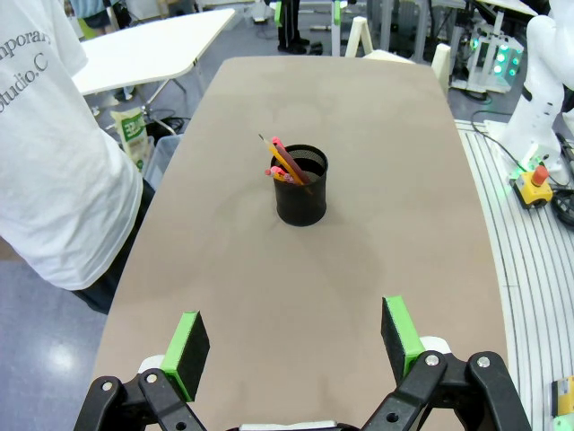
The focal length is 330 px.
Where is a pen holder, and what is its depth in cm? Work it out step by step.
Pixel: (301, 206)
Opposite edges: (298, 225), (302, 145)
Size in the image = √((302 − 298)² + (225 − 145)²) = 80 px
Physical size ≈ 12.5 cm
Distance = focal length × physical size ÷ size in the image = 330 × 12.5 ÷ 80 = 51.6 cm
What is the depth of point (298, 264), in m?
0.480
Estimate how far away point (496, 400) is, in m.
0.069
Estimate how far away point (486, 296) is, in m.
0.420
